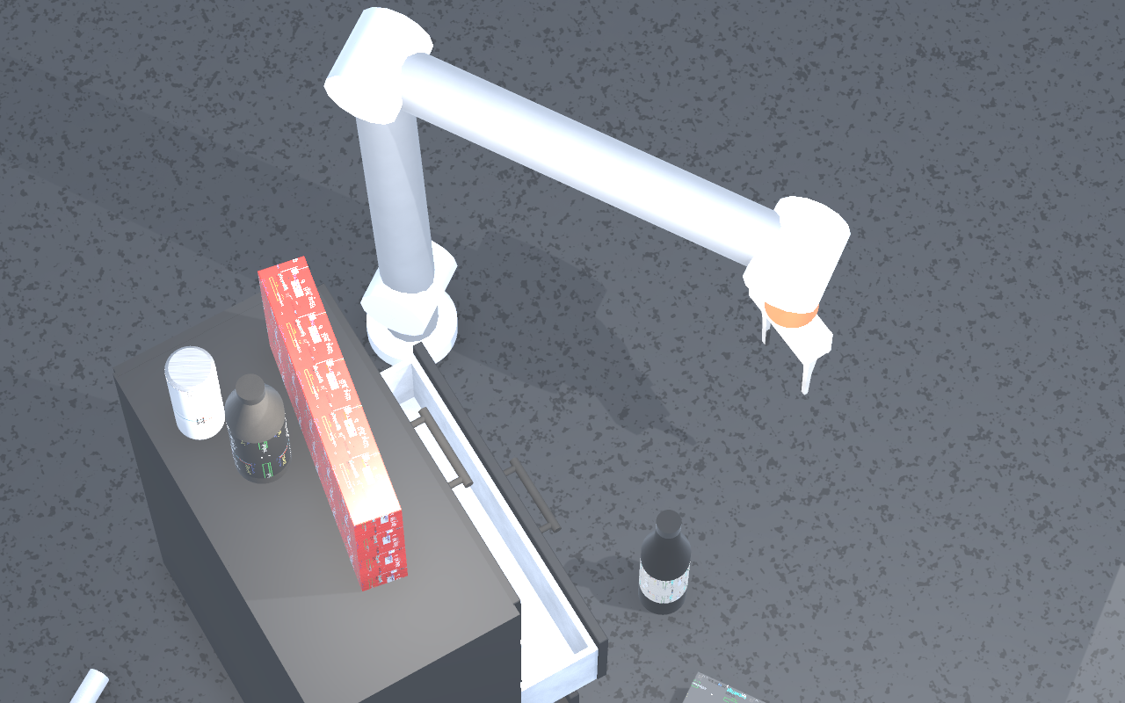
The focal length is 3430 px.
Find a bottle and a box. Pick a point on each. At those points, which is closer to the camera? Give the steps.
Bottle: pixel (664, 566), depth ≈ 408.4 cm
Box: pixel (333, 423), depth ≈ 350.9 cm
Compare the depths: 350.9 < 408.4
Answer: box
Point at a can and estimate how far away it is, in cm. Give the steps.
Position in the image: (194, 392)
Opposite edges: (171, 398), (219, 387)
Size in the image = √((219 - 171)² + (398 - 387)²) = 49 px
Actual size ≈ 5.1 cm
Depth = focal length × actual size / size in the image = 3430 × 5.1 / 49 = 357.0 cm
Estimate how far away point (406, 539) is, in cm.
365.5
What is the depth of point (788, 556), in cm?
425.3
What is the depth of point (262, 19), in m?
4.572
